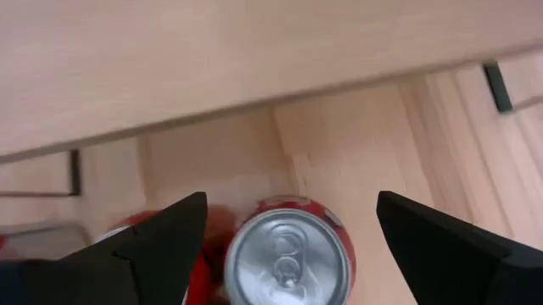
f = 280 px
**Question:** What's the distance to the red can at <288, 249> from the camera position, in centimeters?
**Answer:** 12.6 centimetres

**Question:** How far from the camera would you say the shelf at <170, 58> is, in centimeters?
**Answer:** 12.3 centimetres

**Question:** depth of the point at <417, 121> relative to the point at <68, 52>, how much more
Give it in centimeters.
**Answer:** 11.9 centimetres

